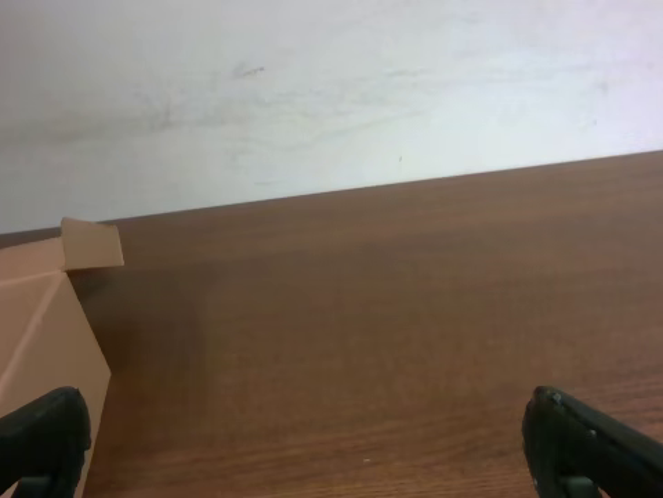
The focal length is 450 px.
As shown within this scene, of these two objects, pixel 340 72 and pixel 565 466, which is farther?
pixel 340 72

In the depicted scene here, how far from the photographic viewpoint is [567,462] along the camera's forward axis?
3.25 inches

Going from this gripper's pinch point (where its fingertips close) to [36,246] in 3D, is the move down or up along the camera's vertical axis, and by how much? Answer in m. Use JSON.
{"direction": "up", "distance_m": 0.036}

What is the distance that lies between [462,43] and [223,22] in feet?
0.942

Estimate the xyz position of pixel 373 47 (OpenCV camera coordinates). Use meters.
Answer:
(0.050, -0.243, 0.544)

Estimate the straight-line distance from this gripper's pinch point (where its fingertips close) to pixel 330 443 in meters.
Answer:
0.210

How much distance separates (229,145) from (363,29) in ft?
0.718

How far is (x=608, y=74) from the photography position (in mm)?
586

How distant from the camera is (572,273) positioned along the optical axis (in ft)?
1.369

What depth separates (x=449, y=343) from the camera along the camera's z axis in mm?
353

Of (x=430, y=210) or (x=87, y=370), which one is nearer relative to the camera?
(x=87, y=370)

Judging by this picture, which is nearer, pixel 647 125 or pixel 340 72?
pixel 340 72

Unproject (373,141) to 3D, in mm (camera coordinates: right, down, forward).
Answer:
(55, -143, 603)

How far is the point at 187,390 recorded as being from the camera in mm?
332

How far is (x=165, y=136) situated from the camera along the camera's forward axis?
572 mm

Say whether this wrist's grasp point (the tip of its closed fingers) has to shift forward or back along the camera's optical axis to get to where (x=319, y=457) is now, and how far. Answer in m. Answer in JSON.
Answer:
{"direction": "forward", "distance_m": 0.182}

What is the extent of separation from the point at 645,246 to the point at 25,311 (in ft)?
1.766

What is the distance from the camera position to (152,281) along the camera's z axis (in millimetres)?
467

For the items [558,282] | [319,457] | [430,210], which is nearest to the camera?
[319,457]

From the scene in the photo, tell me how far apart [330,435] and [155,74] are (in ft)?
1.524

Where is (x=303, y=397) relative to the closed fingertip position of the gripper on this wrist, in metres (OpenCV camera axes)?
(-0.015, 0.072, 0.224)

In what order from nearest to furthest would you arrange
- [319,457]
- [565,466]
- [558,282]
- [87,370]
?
[565,466] < [319,457] < [87,370] < [558,282]

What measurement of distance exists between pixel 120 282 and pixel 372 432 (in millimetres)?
320

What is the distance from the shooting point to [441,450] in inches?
10.83

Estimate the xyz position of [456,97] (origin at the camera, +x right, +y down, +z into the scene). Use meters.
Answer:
(0.160, -0.194, 0.583)

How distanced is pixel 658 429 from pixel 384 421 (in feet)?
0.534

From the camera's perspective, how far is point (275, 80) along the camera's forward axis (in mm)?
552
